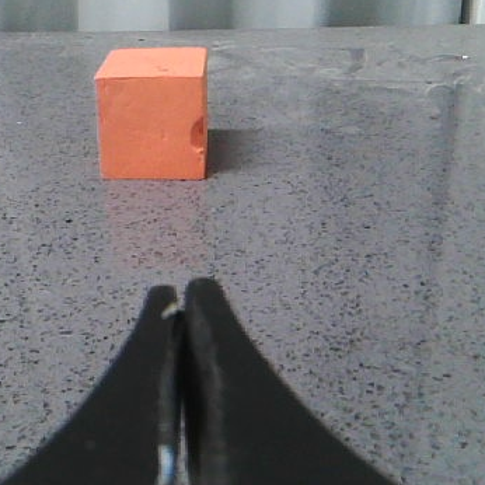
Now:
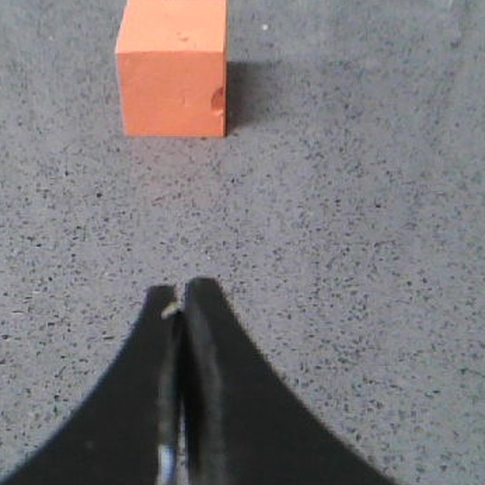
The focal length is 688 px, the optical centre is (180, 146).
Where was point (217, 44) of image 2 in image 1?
[197, 71]
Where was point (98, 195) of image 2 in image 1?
[68, 221]
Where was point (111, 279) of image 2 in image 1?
[74, 284]
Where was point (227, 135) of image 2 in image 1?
[208, 177]
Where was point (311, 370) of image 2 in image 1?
[299, 358]
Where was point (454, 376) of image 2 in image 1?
[465, 362]
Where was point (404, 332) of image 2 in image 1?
[404, 325]
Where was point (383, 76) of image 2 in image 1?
[365, 138]
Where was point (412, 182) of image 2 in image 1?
[402, 210]
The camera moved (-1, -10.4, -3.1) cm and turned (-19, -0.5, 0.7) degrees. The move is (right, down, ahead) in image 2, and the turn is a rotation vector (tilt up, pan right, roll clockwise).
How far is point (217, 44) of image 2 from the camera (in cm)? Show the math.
Same point in image 1: (197, 71)
Lens distortion: small
Corrected for the turn = (197, 71) rotated by (19, 0.5, -0.7) degrees = (203, -178)
Parallax in y = -178 − 44 = -222 px
Pixels from centre = -178 − 146 = -324 px
Depth = (focal length × move down − pixels from centre × move ahead) ÷ parallax = (688 × (-10.4) − (-324) × (-3.1)) ÷ (-222) = (-7155.2 − 1004.4) ÷ (-222) = -8159.6 ÷ (-222) = 36.8 cm
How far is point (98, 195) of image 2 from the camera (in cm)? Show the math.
Same point in image 1: (68, 221)
Lens distortion: small
Corrected for the turn = (68, 221) rotated by (19, 0.5, -0.7) degrees = (72, -9)
Parallax in y = -9 − 195 = -204 px
Pixels from centre = -9 − 146 = -155 px
Depth = (focal length × move down − pixels from centre × move ahead) ÷ parallax = (688 × (-10.4) − (-155) × (-3.1)) ÷ (-204) = (-7155.2 − 480.5) ÷ (-204) = -7635.7 ÷ (-204) = 37.4 cm
